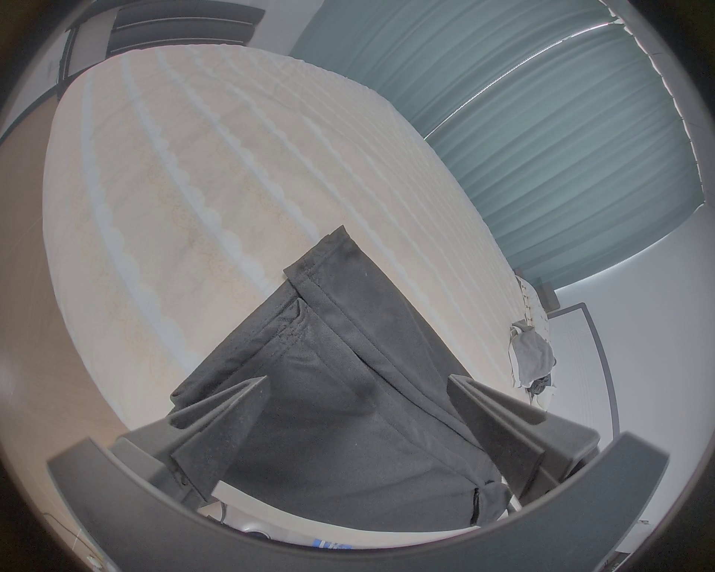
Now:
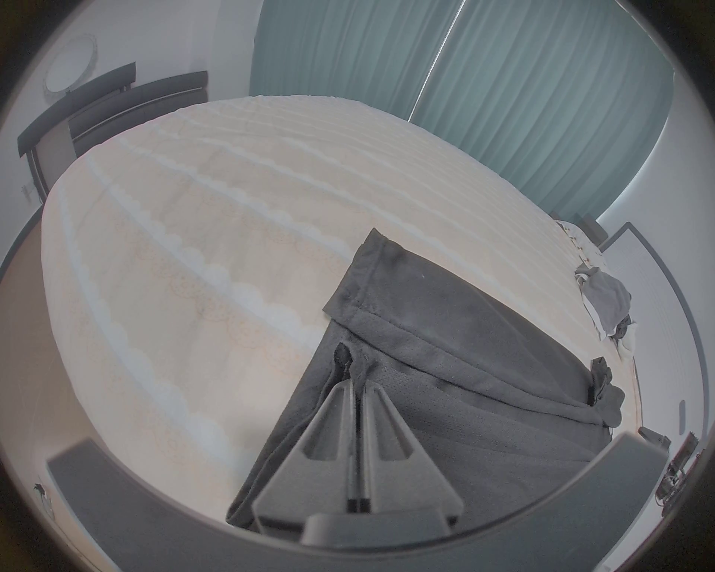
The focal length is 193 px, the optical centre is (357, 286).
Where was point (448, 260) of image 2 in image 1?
[393, 270]
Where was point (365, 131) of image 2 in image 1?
[378, 135]
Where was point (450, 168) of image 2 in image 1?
[437, 197]
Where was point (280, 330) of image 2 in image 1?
[247, 275]
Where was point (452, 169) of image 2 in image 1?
[438, 198]
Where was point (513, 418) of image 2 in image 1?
[401, 404]
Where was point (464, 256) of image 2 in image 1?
[408, 272]
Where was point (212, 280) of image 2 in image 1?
[207, 221]
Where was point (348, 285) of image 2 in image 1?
[307, 260]
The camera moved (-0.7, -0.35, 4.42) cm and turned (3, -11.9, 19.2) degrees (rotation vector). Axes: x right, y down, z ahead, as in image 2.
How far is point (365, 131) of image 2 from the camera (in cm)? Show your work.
Match in image 1: (378, 135)
Lens distortion: too large to triangulate
Estimated depth ≈ 41.7 cm
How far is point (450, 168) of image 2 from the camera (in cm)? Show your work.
Match in image 1: (437, 197)
Lens distortion: too large to triangulate
Estimated depth ≈ 44.3 cm
